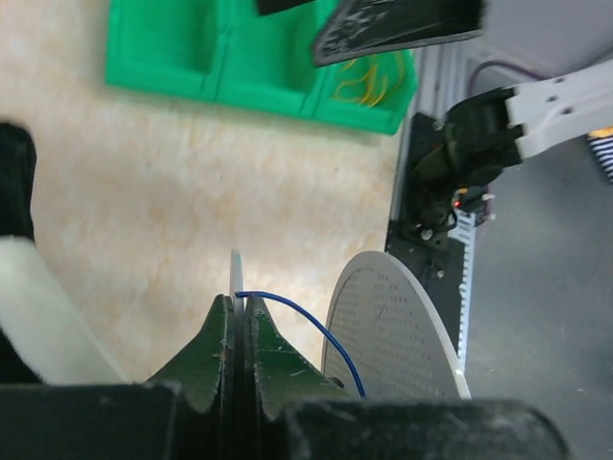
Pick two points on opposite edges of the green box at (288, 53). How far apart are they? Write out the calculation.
True size ≈ 36.3 cm
Edges: (109, 22), (414, 76)
Size in pixels = √((414 − 109)² + (76 − 22)²) = 310 px
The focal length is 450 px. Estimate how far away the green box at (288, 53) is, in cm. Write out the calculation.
Distance from the camera = focal length × true size ÷ size in pixels = 450 × 36.3 ÷ 310 = 52.7 cm
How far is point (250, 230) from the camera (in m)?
0.513
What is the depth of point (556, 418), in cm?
56.4
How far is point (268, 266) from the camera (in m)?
0.508
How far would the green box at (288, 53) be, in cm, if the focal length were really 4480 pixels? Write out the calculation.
Distance from the camera = focal length × true size ÷ size in pixels = 4480 × 36.3 ÷ 310 = 524.6 cm
